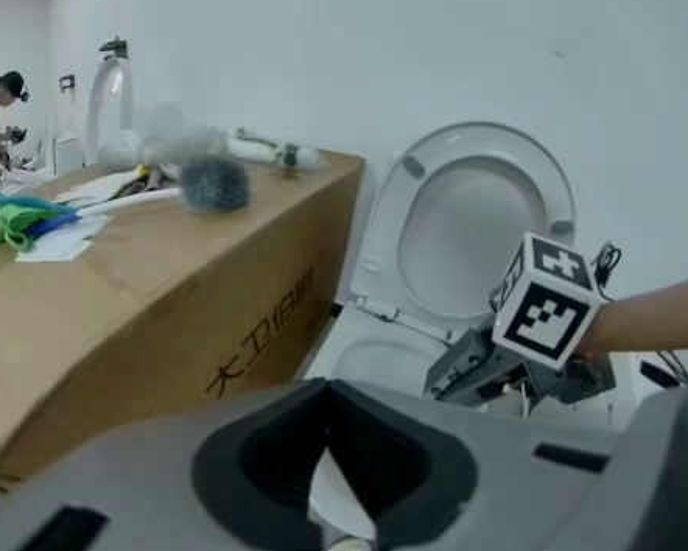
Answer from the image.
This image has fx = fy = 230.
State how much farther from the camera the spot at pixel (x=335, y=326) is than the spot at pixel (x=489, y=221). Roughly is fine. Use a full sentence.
The distance from the camera to the spot at pixel (x=335, y=326) minus the distance to the spot at pixel (x=489, y=221) comes out to 14 centimetres.
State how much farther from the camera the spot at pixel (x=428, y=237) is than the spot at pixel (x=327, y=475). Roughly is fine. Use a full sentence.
The distance from the camera to the spot at pixel (x=428, y=237) minus the distance to the spot at pixel (x=327, y=475) comes out to 12 centimetres.
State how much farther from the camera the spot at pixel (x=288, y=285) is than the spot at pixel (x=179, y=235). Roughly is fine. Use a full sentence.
The distance from the camera to the spot at pixel (x=288, y=285) minus the distance to the spot at pixel (x=179, y=235) comes out to 21 centimetres.
